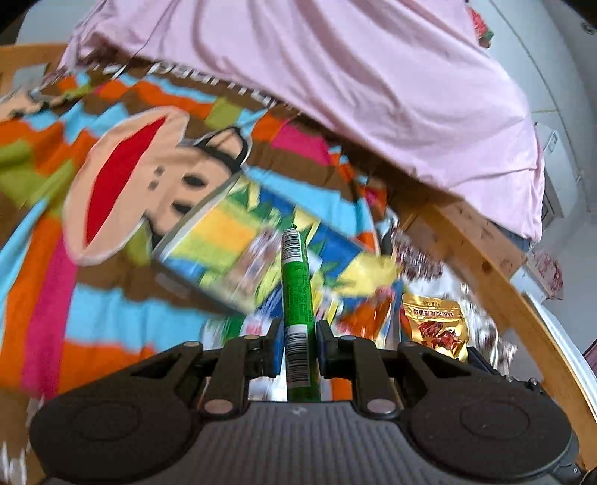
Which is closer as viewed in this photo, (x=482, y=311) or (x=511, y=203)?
(x=482, y=311)

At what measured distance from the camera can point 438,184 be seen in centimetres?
66.5

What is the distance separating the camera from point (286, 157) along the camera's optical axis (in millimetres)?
543

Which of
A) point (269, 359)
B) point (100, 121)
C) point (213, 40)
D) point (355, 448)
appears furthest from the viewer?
point (213, 40)

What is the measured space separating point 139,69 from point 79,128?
0.263 meters

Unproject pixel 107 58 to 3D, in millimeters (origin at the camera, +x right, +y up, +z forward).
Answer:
(-511, 532, 448)

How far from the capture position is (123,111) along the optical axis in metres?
0.352

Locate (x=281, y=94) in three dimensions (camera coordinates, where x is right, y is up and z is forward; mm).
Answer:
(-44, 388, 569)

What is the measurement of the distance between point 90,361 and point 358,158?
2.400 ft

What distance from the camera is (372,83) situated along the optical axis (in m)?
0.563

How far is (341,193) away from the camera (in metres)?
0.597

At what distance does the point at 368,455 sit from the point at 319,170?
578 mm

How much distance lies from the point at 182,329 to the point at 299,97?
571 millimetres

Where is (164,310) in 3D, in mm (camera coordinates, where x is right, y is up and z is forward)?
(-150, -57, 278)

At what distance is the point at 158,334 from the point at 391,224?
0.614m

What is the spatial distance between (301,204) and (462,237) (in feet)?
1.360

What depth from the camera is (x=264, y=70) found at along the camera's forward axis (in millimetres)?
552

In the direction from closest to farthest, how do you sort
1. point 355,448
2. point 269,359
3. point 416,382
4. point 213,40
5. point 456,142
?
point 355,448 < point 416,382 < point 269,359 < point 213,40 < point 456,142

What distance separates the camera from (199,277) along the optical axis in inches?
13.62

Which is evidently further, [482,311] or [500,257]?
[500,257]

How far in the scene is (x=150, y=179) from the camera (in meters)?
0.365

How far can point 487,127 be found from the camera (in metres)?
0.583

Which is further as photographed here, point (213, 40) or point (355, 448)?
point (213, 40)
